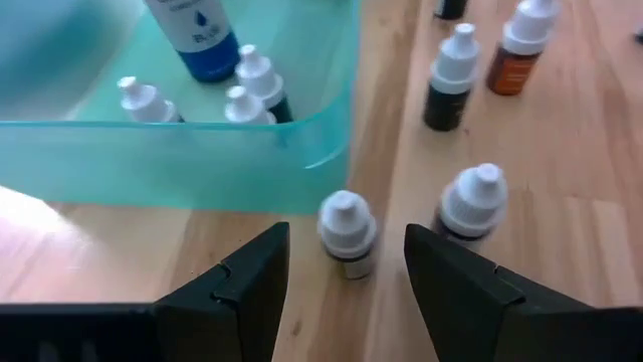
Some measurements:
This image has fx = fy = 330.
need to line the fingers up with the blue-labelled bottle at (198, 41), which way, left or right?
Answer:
The answer is left.
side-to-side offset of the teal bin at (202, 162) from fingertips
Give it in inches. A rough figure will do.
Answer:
For the teal bin at (202, 162): 2 inches left.
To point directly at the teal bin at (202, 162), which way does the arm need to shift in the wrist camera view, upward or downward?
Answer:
The gripper should go up.
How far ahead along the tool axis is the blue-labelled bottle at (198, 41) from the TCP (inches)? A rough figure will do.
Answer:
The blue-labelled bottle at (198, 41) is 3 inches ahead.
